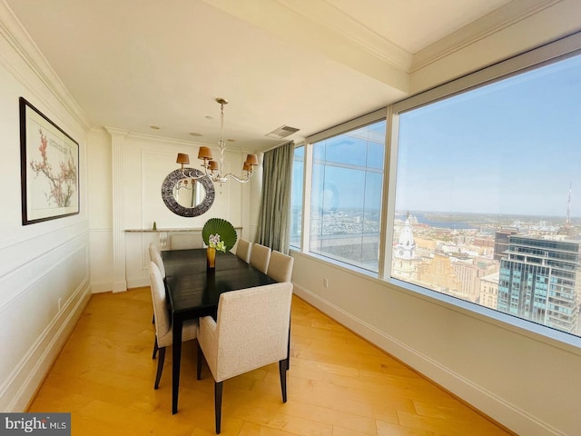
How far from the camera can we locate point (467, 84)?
1860 mm

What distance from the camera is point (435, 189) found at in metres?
2.17

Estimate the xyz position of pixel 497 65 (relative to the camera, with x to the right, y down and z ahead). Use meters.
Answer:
(1.48, -1.09, 1.70)

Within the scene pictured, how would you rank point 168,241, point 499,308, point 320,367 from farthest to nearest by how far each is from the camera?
point 168,241 > point 320,367 > point 499,308

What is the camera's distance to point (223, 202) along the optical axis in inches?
181

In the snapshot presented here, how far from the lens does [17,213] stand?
163cm

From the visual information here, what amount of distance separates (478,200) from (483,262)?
1.60ft

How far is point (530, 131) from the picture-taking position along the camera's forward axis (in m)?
1.61

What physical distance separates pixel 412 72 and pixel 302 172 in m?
2.07

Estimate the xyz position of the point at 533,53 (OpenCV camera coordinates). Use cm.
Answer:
(158, -107, 154)

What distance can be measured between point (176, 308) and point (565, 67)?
116 inches

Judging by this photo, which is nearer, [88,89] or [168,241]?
[88,89]

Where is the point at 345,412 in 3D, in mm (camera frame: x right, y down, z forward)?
(394, 1397, 1700)

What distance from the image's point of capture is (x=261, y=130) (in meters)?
3.35

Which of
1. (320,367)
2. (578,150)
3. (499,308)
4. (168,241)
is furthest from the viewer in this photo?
(168,241)

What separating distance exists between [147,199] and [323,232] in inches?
117

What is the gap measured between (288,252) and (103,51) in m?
3.10

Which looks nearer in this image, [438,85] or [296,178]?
[438,85]

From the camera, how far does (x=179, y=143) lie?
13.6 ft

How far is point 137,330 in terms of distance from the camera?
2.68 metres

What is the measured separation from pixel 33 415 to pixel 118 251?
2528 mm

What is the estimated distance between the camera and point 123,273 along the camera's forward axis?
3.81 metres
